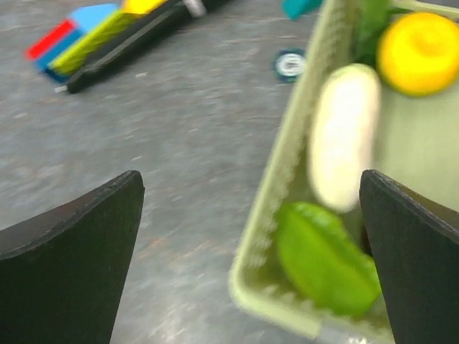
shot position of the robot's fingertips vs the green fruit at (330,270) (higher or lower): higher
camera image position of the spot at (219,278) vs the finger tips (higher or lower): lower
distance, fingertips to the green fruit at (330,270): 156 millimetres
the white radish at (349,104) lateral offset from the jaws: right by 79 millimetres
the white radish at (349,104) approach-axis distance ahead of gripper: 135 millimetres
